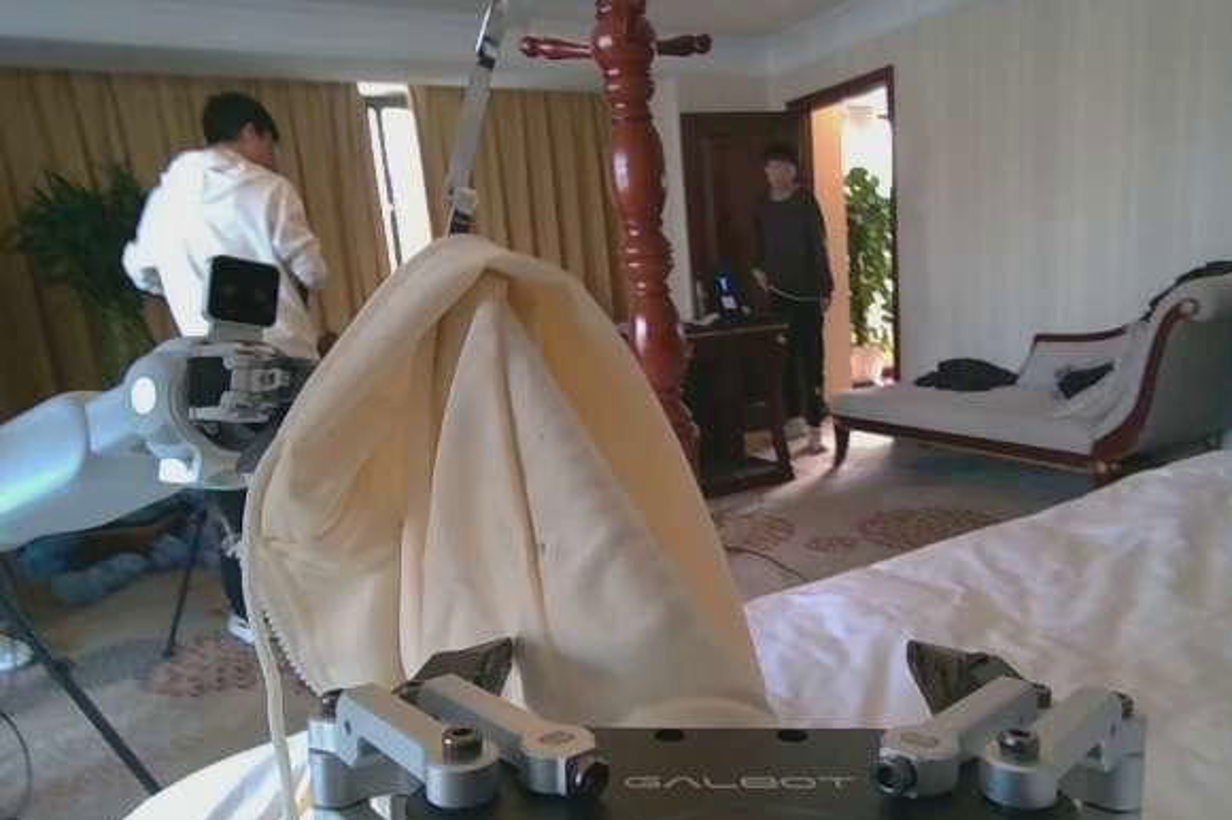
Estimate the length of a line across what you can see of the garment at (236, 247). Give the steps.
True span ≈ 55.4 cm
Opposite edges: (139, 228), (323, 264)
Span in the image = sqrt((323 - 139)^2 + (264 - 228)^2) = 187 px
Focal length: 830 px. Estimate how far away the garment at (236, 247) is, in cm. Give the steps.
Distance from the camera = focal length * true span / span in the image = 830 * 55.4 / 187 = 245.9 cm
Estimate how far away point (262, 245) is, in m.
2.395
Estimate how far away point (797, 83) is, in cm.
532.1
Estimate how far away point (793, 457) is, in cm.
469.4
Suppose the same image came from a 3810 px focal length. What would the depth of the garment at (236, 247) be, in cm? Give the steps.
Distance from the camera = focal length * true span / span in the image = 3810 * 55.4 / 187 = 1128.7 cm
